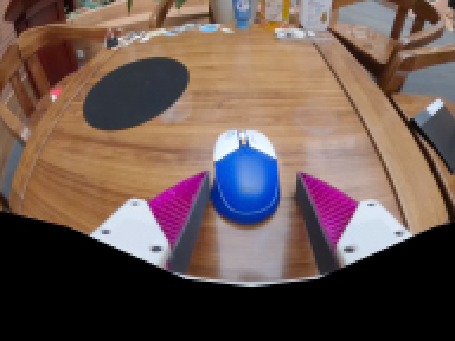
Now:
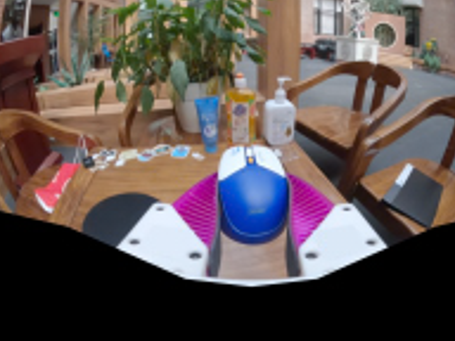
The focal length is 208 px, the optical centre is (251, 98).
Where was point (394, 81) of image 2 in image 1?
[433, 18]
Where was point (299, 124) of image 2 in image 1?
[336, 34]
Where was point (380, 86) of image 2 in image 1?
[419, 20]
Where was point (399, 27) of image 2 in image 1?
out of view
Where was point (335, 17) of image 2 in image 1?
out of view
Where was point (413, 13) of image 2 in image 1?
out of view
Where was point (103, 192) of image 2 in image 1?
[120, 62]
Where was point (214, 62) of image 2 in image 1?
out of view
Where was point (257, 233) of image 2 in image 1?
moved
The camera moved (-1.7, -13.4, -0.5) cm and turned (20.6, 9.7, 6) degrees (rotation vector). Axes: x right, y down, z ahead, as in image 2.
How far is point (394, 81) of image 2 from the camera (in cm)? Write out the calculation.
Same point in image 1: (433, 18)
Lens distortion: too large to triangulate
Estimated depth ≈ 107.4 cm
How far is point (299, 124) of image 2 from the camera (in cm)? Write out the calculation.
Same point in image 1: (336, 34)
Lens distortion: too large to triangulate
Estimated depth ≈ 117.4 cm
